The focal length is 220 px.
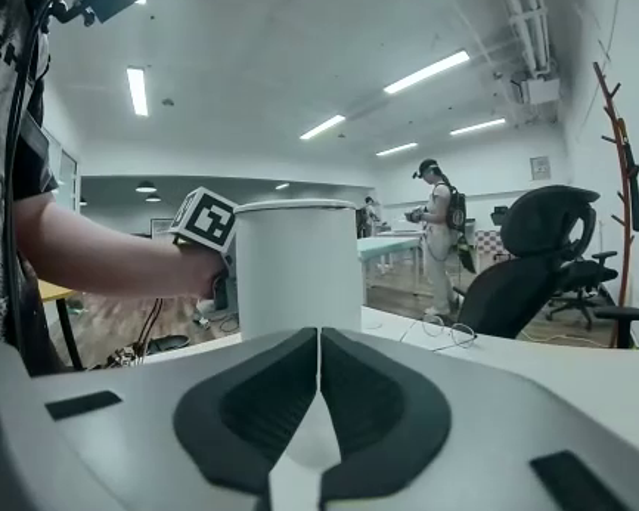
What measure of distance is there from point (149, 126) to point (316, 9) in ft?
12.71

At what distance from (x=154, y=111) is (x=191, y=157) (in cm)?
126.8

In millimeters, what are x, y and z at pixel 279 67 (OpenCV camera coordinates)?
(-682, -3117, 2898)

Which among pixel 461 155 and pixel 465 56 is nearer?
pixel 465 56

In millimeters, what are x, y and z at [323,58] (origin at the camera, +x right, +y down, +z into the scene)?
(75, -3148, 2751)

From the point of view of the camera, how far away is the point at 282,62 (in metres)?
2.80

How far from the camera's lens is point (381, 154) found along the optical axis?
6.13 meters

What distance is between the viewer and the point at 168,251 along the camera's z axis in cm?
24.0

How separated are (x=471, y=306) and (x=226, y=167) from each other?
5.24 meters

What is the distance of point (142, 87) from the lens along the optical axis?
1.85m

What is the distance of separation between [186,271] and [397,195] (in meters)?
6.63

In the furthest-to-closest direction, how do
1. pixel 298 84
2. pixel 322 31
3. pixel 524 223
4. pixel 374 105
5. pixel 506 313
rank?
pixel 374 105, pixel 298 84, pixel 322 31, pixel 506 313, pixel 524 223

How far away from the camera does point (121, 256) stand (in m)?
0.21

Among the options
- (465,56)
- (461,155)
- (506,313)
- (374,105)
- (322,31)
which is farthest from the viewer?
(461,155)

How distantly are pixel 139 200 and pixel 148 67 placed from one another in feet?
10.43

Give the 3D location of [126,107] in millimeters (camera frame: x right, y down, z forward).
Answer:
(-3661, -2607, 2786)

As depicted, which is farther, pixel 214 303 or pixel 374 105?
pixel 374 105

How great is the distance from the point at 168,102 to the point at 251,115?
232.1 cm

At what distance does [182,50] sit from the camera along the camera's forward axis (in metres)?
2.13

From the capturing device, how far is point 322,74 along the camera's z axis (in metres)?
3.17

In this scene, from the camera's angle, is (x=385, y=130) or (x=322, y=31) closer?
(x=322, y=31)

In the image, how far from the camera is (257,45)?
2.33 m

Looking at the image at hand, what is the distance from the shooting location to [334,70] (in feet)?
10.07
